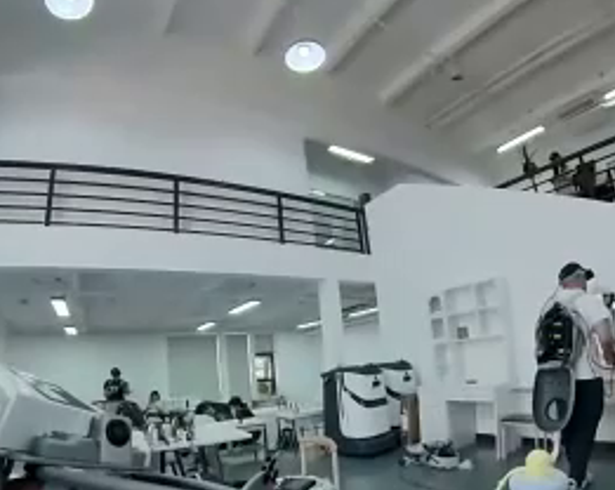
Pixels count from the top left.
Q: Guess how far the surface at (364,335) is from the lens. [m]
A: 5.528 m
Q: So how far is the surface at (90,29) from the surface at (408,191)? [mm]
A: 4960 mm
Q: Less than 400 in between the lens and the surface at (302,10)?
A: yes
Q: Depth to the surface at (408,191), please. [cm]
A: 507.0 cm
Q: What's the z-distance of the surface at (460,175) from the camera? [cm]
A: 685.5 cm
